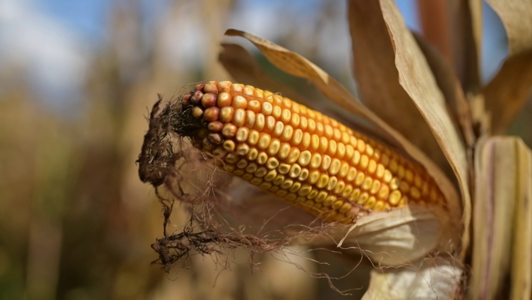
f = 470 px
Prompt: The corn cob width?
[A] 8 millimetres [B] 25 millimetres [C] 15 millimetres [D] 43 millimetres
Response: [D]

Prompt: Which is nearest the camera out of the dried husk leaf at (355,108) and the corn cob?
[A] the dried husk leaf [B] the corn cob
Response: [B]

